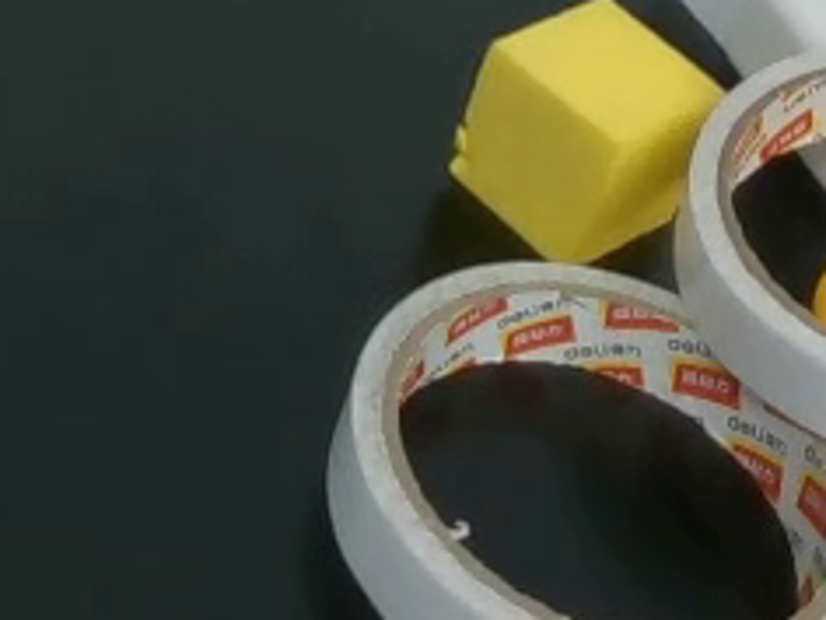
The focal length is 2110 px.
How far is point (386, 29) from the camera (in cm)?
48.2
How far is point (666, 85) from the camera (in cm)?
42.1
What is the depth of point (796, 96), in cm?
41.7
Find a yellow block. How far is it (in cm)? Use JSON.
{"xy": [586, 117], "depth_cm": 40.8}
